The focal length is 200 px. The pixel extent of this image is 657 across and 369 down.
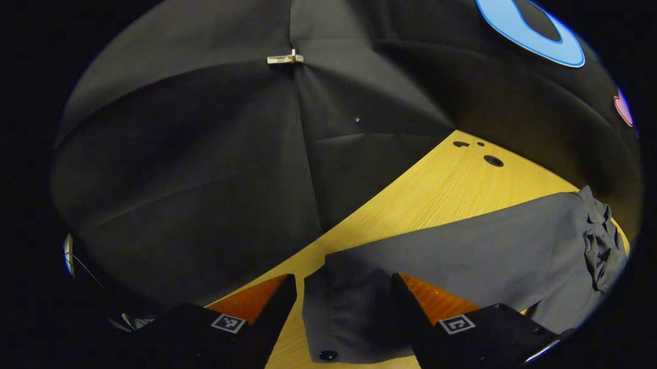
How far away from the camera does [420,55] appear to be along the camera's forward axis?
1.229 feet

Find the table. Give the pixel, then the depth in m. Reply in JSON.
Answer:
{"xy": [445, 184], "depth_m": 0.288}

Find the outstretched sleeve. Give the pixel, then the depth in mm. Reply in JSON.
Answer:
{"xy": [475, 240], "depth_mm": 187}

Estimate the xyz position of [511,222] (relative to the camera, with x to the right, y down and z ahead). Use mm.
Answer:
(269, 62, 197)

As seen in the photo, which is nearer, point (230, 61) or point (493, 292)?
point (493, 292)

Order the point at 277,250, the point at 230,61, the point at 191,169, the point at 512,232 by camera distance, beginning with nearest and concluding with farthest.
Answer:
the point at 512,232
the point at 230,61
the point at 191,169
the point at 277,250

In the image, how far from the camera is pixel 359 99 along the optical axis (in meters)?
0.510

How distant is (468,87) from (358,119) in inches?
13.24

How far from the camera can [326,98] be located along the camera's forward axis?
0.504 m

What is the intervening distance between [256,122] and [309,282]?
428 mm

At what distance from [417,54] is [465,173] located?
1.223 ft

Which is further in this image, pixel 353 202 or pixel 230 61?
pixel 353 202

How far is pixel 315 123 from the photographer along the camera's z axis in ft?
1.742

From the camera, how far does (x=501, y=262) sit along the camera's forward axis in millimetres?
151

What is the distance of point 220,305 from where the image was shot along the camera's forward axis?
0.085m

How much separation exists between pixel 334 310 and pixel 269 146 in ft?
1.486

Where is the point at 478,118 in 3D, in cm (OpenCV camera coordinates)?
(41.1, -21.4, 41.1)

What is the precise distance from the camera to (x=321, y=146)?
1.867ft

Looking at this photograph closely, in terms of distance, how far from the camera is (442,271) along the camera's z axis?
0.531 ft
